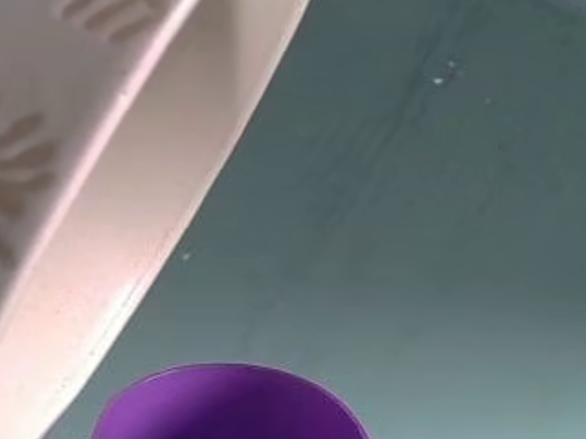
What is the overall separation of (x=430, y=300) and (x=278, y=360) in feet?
0.567

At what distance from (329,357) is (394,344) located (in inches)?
2.69

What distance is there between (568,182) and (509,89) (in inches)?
4.76

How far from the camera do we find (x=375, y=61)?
835 mm

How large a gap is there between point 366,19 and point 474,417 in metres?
0.446

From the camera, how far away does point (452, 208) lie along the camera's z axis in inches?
32.05

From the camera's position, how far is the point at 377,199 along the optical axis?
802 mm

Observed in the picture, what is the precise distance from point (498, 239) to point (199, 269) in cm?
32.1

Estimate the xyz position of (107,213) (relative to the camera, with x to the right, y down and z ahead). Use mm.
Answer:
(-48, -1, 184)

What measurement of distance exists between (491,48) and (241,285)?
39.7 cm

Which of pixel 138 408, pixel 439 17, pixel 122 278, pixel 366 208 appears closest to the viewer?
pixel 138 408

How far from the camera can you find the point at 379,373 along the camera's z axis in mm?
763

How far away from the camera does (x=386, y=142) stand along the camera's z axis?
0.817m

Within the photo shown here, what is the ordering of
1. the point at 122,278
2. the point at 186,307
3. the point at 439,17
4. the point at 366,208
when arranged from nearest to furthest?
the point at 122,278 → the point at 186,307 → the point at 366,208 → the point at 439,17

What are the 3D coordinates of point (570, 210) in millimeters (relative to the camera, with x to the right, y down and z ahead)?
(295, -11, 837)

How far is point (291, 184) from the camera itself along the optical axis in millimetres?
788

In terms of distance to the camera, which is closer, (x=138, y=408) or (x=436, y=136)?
(x=138, y=408)

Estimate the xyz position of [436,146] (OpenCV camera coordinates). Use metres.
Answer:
(0.154, -0.081, 0.826)

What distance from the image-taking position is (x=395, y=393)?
0.762m

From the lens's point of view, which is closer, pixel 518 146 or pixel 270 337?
pixel 270 337

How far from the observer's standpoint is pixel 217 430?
16.2 centimetres

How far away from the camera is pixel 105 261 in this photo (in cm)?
18.1
